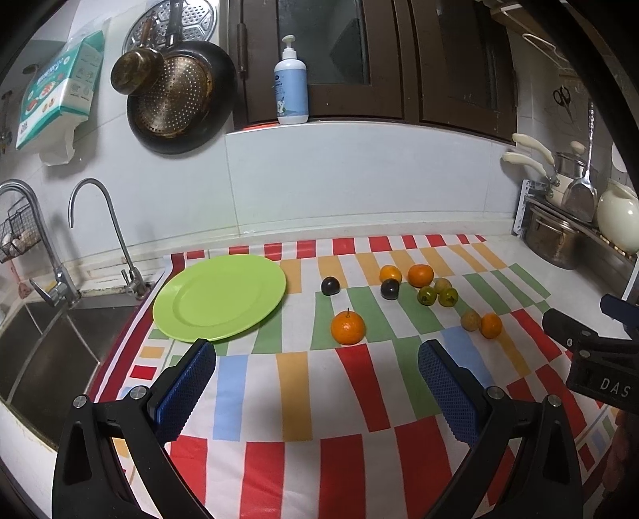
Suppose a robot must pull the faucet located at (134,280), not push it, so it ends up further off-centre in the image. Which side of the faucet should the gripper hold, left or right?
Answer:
left
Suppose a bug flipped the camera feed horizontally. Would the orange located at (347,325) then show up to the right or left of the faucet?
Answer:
left
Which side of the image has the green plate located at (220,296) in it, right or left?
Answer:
left
